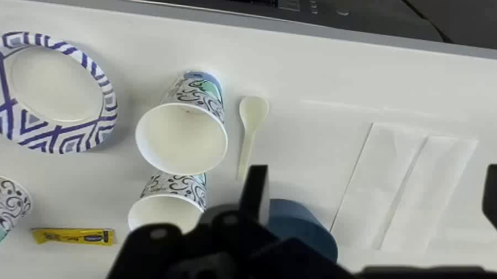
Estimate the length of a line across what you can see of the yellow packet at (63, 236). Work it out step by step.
Real span ≈ 11.6 cm
Endpoints: (32, 236), (113, 237)
Span in the image = √((113 - 32)² + (237 - 236)²) = 81 px
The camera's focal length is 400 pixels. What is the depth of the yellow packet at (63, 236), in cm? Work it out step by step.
Distance = focal length × real span / span in the image = 400 × 11.6 / 81 = 57.3 cm
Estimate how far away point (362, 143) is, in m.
0.561
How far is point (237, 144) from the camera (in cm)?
54.6
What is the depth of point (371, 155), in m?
0.574
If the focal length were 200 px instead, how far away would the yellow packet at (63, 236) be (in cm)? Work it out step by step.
Distance = focal length × real span / span in the image = 200 × 11.6 / 81 = 28.6 cm
